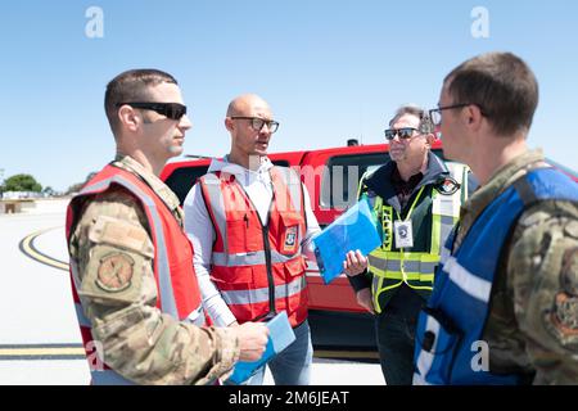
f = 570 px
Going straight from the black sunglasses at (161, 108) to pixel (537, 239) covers 1.01 metres.
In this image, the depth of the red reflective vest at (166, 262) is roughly 1.41 metres.
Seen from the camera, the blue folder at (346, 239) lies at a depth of 2.09 metres.
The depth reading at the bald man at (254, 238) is 2.00 metres.
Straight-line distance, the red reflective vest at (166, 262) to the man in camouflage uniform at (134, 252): 0.11 metres.
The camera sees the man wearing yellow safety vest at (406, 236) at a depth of 2.16 metres.
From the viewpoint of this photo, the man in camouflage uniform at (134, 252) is 1.32 metres away.
